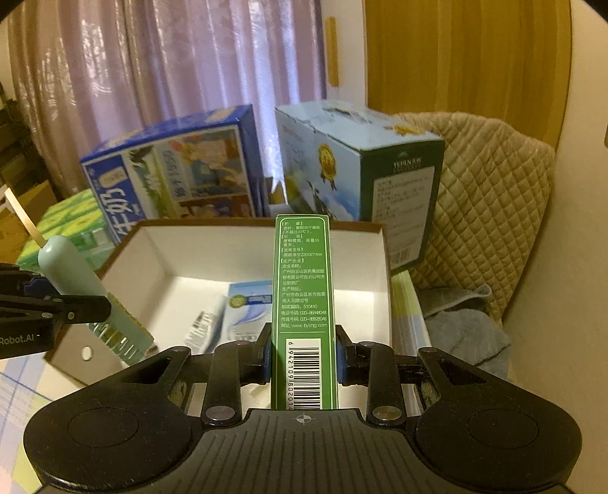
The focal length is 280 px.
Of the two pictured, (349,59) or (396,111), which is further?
(349,59)

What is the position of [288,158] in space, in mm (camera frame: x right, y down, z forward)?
(-27, -180, 465)

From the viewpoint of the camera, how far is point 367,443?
0.156 feet

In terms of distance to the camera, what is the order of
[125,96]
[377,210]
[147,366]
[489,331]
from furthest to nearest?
[125,96] → [489,331] → [377,210] → [147,366]

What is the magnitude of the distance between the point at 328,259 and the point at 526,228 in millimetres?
617

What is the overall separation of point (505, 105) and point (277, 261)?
0.582 metres

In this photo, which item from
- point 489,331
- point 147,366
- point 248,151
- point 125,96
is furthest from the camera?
point 125,96

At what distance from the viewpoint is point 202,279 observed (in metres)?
0.426

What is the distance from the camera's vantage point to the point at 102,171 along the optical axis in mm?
339

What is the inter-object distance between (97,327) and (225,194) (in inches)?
10.14

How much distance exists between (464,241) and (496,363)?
0.283 m

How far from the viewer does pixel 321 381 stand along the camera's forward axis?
107 millimetres

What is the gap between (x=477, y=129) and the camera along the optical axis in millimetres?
400

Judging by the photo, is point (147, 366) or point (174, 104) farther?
point (174, 104)

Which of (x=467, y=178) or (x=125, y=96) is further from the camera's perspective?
(x=125, y=96)

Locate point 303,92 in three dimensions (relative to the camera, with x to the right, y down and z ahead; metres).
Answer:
(-0.001, -0.771, 1.124)

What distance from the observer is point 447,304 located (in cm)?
56.1

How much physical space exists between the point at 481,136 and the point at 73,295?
0.599 meters

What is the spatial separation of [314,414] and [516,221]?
0.645m

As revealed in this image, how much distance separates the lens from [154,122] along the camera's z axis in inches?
43.36

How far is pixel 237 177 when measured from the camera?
1.184 feet

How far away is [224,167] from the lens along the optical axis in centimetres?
35.0

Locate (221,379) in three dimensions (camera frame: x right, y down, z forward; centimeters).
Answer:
(-2.3, 3.2, 7.2)
